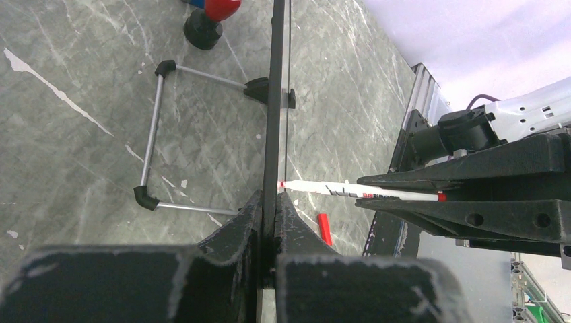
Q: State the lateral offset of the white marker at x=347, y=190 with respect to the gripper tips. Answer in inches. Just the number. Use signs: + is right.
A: 2.1
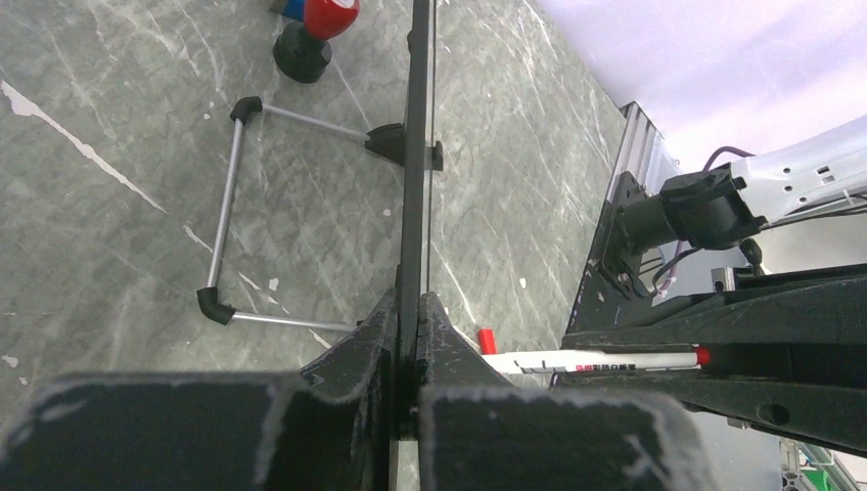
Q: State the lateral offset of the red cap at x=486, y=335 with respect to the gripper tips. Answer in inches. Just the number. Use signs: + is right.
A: 2.0
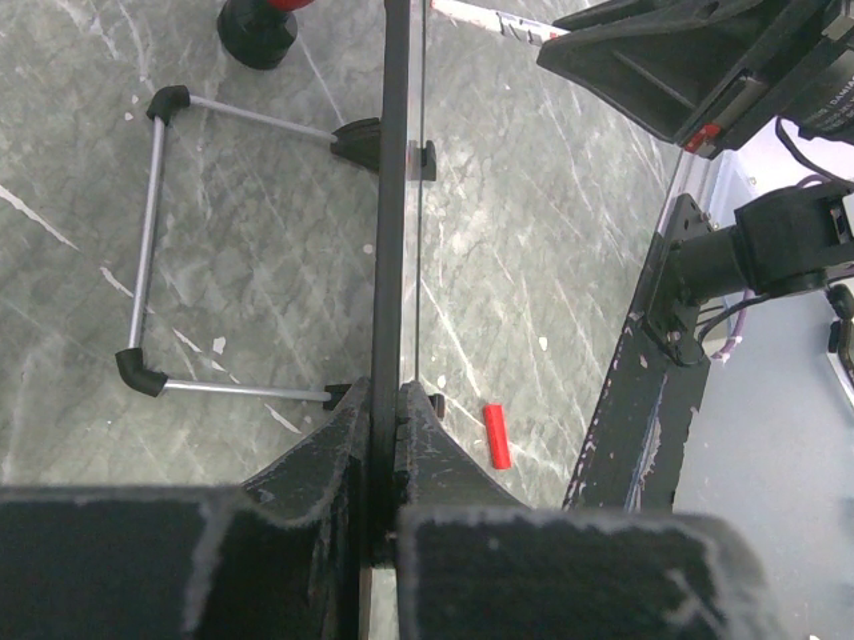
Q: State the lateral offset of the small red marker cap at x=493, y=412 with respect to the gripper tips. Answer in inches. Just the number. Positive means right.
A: 2.2
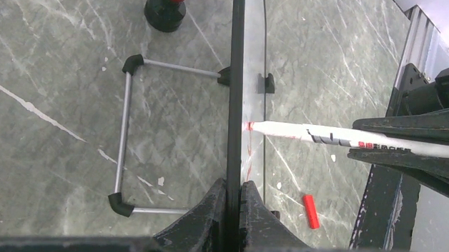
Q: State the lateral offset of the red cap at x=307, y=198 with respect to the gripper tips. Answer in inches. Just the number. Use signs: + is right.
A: 3.0
